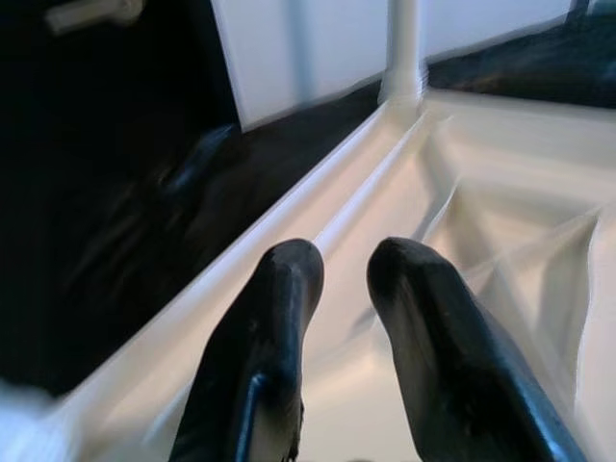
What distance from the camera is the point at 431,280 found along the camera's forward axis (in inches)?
2.80

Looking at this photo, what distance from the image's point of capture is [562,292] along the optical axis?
210 millimetres

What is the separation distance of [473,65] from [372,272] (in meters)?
0.608

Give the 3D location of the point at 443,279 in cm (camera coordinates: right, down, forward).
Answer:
(2.4, 0.9, 7.1)

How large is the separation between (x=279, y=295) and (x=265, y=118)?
538 millimetres

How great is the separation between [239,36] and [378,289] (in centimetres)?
51.4

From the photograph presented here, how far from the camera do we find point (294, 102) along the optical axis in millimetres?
574

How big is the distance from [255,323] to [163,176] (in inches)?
22.72

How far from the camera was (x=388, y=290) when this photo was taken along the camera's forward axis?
0.277 ft

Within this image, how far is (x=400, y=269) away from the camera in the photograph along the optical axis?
3.12 inches

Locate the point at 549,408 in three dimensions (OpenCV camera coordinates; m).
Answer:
(0.035, 0.026, 0.057)

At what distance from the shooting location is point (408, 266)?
7.8cm

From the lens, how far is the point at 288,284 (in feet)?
0.244

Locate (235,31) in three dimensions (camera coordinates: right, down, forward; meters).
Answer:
(-0.100, -0.264, 0.508)

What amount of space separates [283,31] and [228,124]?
15.4 centimetres

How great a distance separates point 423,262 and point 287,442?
4.1 cm

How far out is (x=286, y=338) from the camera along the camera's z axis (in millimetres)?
64

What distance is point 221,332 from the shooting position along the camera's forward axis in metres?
0.068
